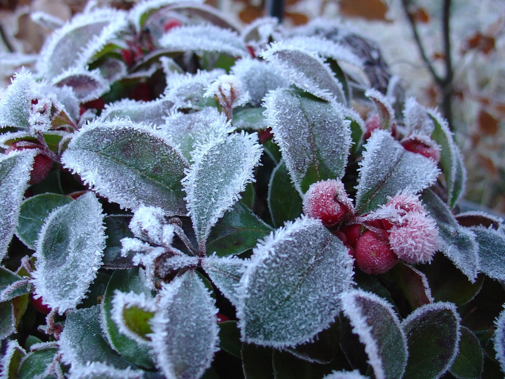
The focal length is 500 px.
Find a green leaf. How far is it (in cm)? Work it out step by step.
Location: (128, 165)
Opposite edges: (72, 139), (183, 192)
Span in the image = sqrt((183 - 72)**2 + (192 - 139)**2) = 123 px
True span ~ 2.7 cm
Depth = focal length * true span / span in the image = 500 * 2.7 / 123 = 11.0 cm
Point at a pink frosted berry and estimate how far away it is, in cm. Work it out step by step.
Location: (327, 202)
Opposite edges: (305, 195), (351, 209)
Span in the image = sqrt((351 - 305)**2 + (209 - 195)**2) = 48 px
True span ~ 1.1 cm
Depth = focal length * true span / span in the image = 500 * 1.1 / 48 = 11.5 cm
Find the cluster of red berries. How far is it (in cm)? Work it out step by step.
Location: (375, 228)
Opposite edges: (303, 201), (437, 249)
Span in the image = sqrt((437 - 303)**2 + (249 - 201)**2) = 142 px
True span ~ 3.1 cm
Depth = focal length * true span / span in the image = 500 * 3.1 / 142 = 10.9 cm
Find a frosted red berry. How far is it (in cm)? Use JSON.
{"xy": [374, 254], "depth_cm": 10.8}
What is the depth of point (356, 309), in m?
0.09
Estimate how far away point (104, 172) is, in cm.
10.8
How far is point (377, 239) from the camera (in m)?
0.11
